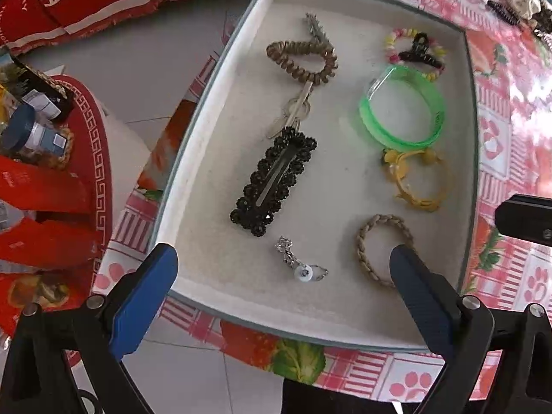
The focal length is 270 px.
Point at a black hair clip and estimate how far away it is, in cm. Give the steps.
Position in the image: (281, 165)
Opposite edges: (244, 228), (300, 132)
Size in the image = √((300 − 244)² + (228 − 132)²) = 111 px
True size ≈ 8.0 cm
Depth = focal length × true size / size in the image = 270 × 8.0 / 111 = 19.5 cm
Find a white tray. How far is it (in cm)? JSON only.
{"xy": [231, 273], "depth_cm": 17.7}
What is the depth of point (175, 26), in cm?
90.7
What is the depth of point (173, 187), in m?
0.165
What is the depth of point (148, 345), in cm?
64.5
